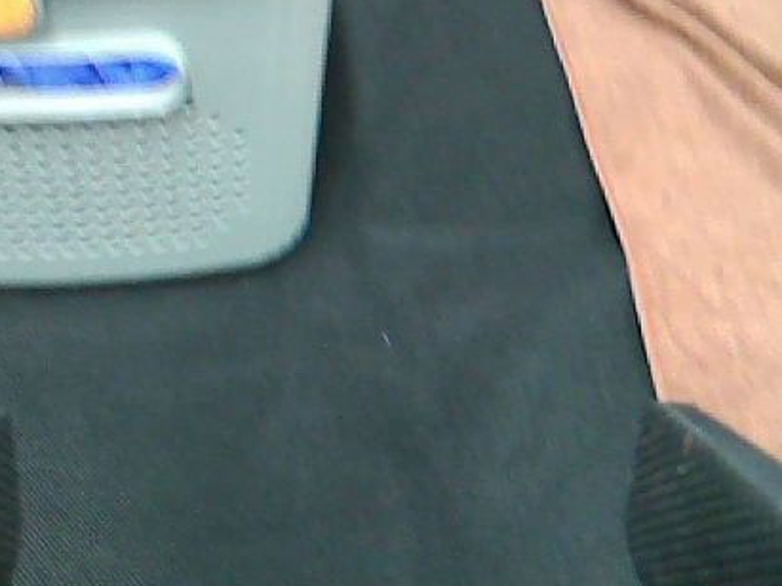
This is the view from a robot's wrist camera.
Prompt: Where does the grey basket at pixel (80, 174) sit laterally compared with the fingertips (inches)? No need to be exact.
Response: 4 inches left

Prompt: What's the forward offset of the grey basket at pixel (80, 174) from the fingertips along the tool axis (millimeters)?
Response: ~289 millimeters

